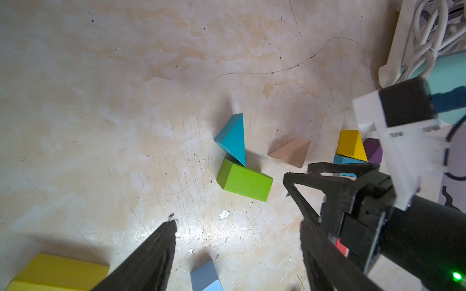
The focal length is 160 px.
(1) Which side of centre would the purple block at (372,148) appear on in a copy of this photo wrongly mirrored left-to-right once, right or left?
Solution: left
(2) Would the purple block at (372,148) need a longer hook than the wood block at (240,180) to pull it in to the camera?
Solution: yes
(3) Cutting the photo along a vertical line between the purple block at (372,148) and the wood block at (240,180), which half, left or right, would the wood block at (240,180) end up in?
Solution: left
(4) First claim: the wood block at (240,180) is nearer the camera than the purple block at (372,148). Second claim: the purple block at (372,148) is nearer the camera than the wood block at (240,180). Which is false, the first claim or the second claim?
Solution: the second claim
